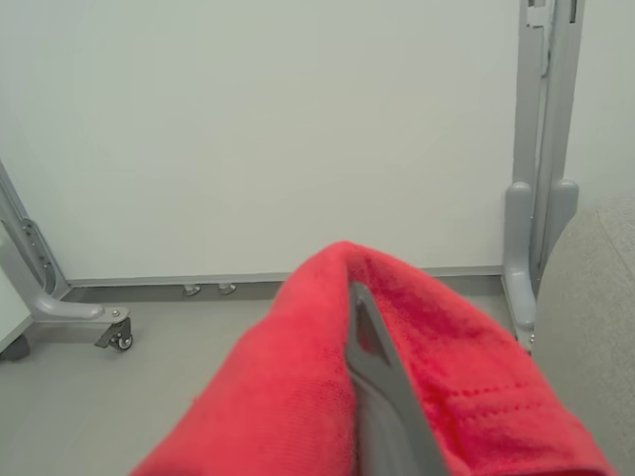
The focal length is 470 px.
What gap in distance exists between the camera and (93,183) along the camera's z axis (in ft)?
2.979

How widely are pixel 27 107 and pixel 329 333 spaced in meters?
0.968

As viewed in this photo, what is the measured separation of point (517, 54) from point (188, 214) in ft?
2.029

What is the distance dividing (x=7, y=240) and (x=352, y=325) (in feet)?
3.254

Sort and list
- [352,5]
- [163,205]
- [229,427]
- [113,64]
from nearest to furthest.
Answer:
1. [229,427]
2. [352,5]
3. [113,64]
4. [163,205]

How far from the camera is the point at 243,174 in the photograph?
0.839 meters

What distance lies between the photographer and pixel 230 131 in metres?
0.804

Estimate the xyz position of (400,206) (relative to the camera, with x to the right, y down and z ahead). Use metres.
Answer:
(0.142, -0.053, 0.811)

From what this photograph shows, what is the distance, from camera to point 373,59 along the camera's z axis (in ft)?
2.309

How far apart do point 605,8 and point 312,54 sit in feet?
1.302

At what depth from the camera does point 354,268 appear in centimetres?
10.8

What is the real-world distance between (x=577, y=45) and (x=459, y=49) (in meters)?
0.155

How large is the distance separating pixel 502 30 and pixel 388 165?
24.9cm

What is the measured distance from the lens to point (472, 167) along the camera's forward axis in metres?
0.753

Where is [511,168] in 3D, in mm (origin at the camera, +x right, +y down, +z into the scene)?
(305, -109, 743)

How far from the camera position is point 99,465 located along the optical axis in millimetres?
693

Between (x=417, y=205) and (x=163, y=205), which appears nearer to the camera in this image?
(x=417, y=205)

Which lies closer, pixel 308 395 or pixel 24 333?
pixel 308 395

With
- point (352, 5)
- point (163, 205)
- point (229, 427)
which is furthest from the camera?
point (163, 205)

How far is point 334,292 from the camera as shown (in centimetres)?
9.4

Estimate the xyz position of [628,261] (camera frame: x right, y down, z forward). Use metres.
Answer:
(0.255, 0.019, 0.382)

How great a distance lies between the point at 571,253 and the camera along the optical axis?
0.465 m

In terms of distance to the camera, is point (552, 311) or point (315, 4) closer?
point (552, 311)
